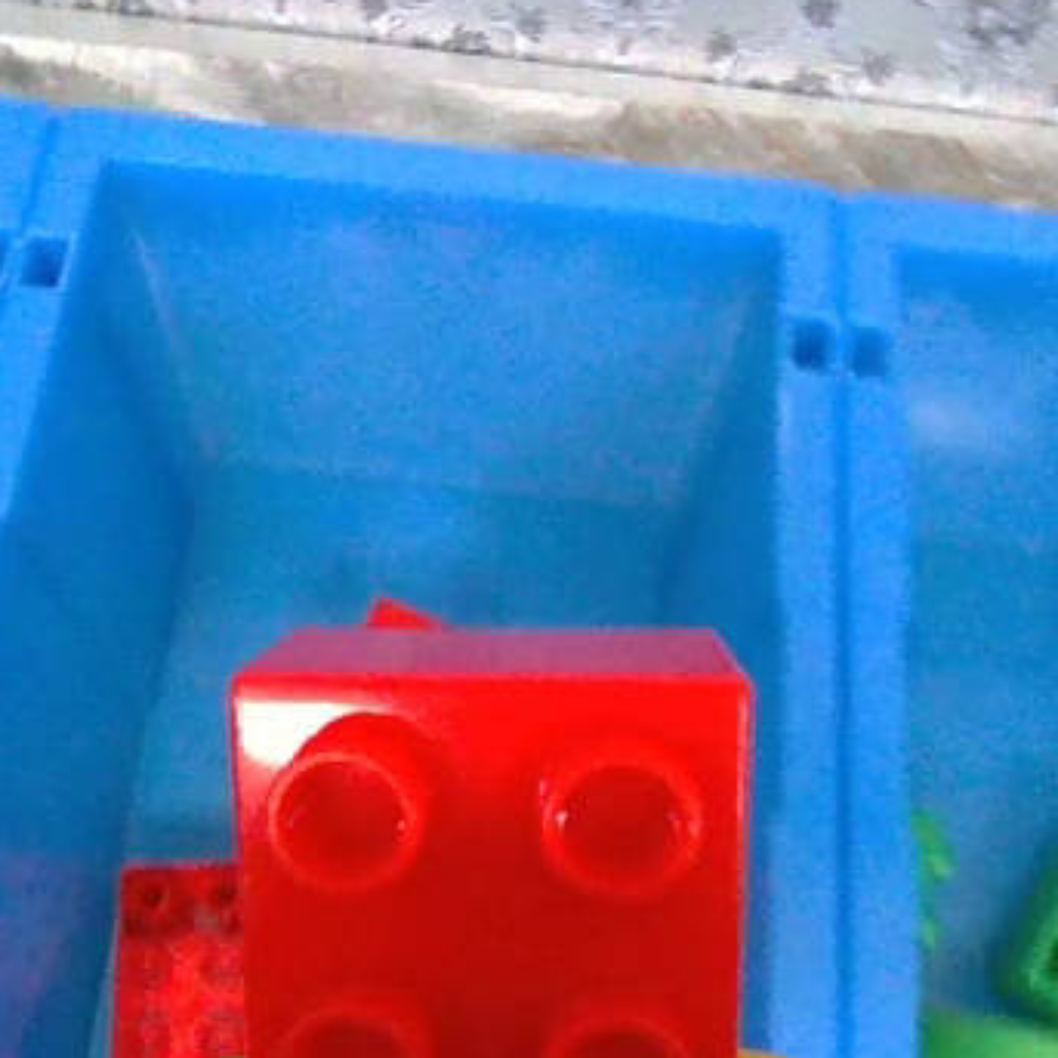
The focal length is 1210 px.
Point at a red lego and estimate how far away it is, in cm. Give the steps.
Pixel: (491, 951)
Endpoints: (248, 1014), (735, 1014)
Span in pixels = 735 - 248 = 487 px
Physical span ≈ 3.1 cm
Distance = focal length * physical span / span in pixels = 1210 * 3.1 / 487 = 7.7 cm
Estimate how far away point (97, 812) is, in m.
0.27
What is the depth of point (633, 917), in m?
0.07
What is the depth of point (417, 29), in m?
0.40
